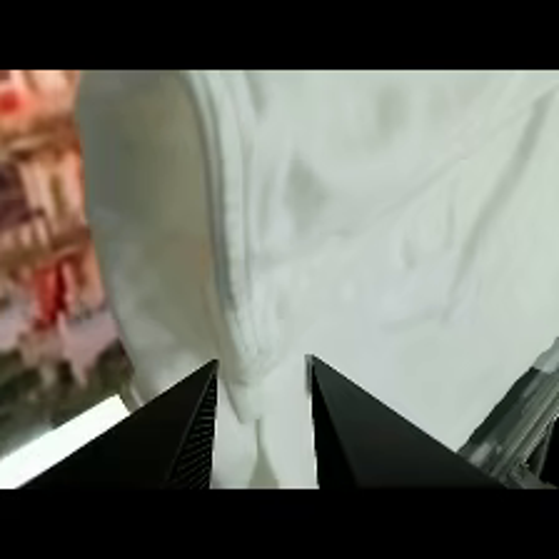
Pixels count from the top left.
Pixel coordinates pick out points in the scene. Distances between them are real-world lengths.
The straight-line distance between the spot at pixel [68, 303] and the spot at pixel [56, 205] is 1.4 inches.
As far as I can tell, the spot at pixel [68, 303] is 8.2 inches from the camera.
The spot at pixel [43, 315] and the spot at pixel [517, 445] sit about 25.8 inches from each other.
The camera's distance to the spot at pixel [56, 205] comes out to 7.5 inches.
Of the spot at pixel [38, 308] and the spot at pixel [517, 445], the more distant from the viewpoint is the spot at pixel [517, 445].
